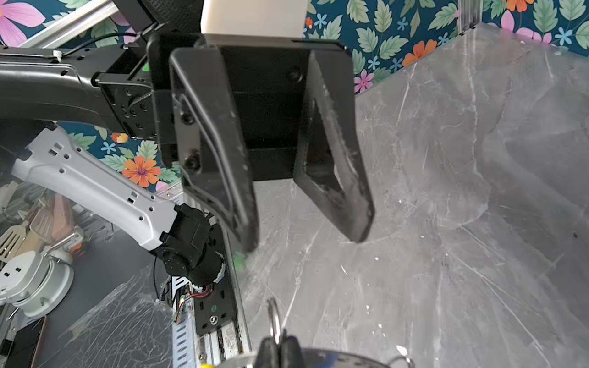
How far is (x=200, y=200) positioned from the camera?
0.13 m

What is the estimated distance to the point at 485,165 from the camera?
0.51 metres

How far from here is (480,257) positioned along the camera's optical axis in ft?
1.40

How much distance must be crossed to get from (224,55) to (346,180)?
0.07m

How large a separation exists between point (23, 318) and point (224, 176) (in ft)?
2.75

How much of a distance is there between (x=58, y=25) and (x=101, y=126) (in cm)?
42.2

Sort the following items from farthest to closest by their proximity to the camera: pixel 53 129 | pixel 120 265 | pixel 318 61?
pixel 120 265
pixel 53 129
pixel 318 61

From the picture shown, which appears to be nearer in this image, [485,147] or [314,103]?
[314,103]

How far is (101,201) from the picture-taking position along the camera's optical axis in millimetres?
400

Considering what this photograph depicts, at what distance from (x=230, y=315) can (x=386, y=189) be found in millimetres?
324

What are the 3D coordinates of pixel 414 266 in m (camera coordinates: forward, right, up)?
(0.449, 0.168, -0.109)

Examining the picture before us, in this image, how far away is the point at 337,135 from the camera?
0.12 m

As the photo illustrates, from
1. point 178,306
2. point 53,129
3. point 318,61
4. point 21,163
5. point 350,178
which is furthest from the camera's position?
point 178,306

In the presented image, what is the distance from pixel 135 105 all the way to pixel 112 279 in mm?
543

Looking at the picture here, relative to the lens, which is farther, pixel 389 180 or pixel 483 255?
pixel 389 180

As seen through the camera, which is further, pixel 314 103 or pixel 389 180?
pixel 389 180

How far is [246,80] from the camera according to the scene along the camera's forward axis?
0.14 meters

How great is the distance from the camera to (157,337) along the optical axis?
1.692ft

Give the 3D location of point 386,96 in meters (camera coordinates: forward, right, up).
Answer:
(0.703, 0.206, 0.186)

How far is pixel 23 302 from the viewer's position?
0.62 m

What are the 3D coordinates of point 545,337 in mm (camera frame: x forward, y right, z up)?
(354, 270, -156)

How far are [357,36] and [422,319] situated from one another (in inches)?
23.47

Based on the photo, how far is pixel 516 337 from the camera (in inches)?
14.26
